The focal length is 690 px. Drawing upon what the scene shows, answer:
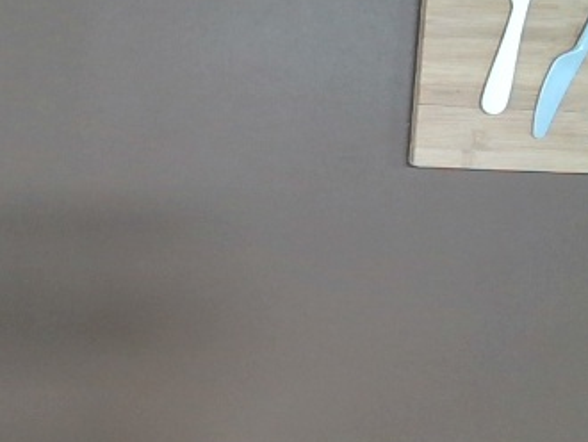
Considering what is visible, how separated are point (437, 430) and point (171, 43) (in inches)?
17.82

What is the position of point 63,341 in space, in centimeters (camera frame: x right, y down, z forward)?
(-22.3, 11.6, 64.3)

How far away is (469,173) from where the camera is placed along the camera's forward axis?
2.160ft

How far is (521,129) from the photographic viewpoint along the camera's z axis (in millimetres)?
645

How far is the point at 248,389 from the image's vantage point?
0.671 meters

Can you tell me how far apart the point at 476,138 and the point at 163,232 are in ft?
0.975

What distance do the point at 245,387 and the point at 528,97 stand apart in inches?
14.74

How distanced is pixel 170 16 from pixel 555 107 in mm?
352

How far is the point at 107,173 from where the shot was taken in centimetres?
62.2

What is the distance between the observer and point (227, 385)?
0.668 meters

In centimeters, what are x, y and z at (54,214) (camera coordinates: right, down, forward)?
(-22.3, -0.6, 62.2)

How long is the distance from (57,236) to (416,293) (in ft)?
1.126

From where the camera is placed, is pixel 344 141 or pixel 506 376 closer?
pixel 344 141

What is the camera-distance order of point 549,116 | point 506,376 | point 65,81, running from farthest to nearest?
point 506,376 → point 549,116 → point 65,81

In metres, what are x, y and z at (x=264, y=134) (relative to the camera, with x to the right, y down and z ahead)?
(-0.028, -0.079, 0.632)

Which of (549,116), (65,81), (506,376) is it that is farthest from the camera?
(506,376)

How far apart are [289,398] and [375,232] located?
0.598 feet

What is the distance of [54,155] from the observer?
61.4cm

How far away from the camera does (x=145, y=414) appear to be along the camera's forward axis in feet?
2.178

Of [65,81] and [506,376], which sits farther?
[506,376]

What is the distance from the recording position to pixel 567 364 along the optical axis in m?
0.701

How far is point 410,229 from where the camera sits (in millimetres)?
661

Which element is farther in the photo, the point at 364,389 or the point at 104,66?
the point at 364,389
